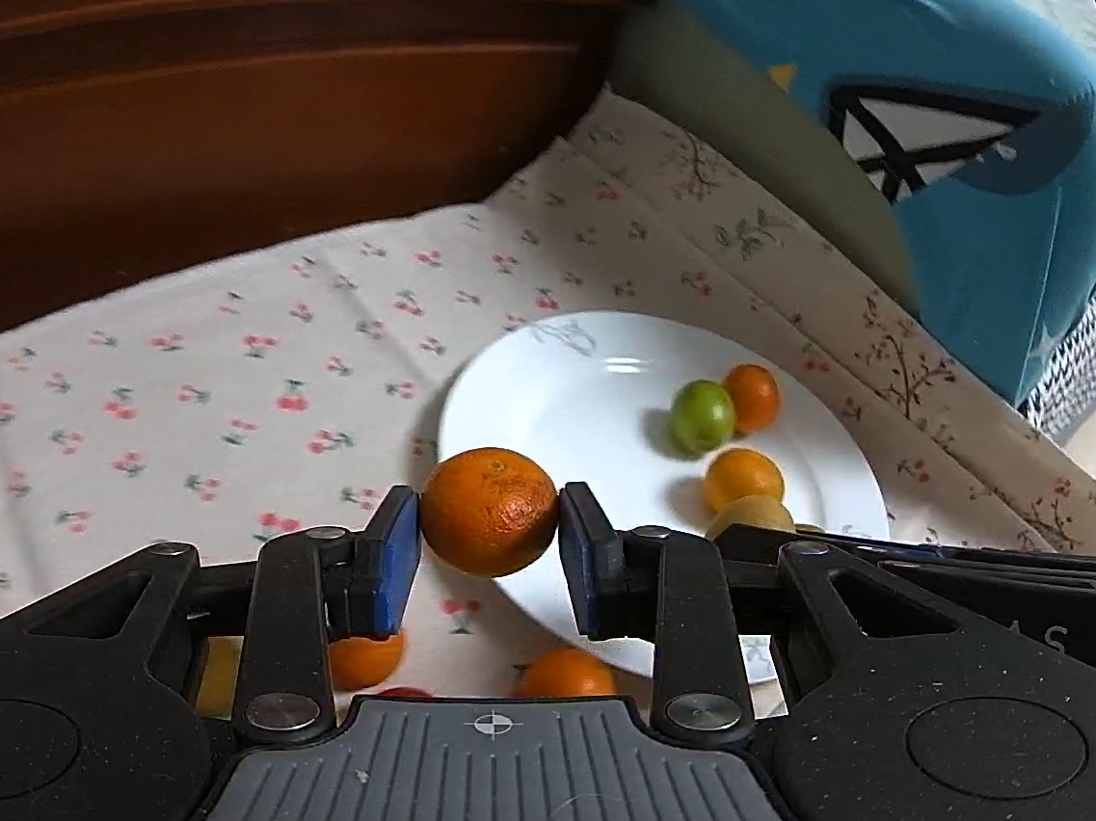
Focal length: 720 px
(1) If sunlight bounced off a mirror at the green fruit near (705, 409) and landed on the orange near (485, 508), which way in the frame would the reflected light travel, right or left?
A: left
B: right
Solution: A
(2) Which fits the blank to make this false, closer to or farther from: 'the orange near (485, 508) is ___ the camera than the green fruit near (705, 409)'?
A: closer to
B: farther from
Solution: B
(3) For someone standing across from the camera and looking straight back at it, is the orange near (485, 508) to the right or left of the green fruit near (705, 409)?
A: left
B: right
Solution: B
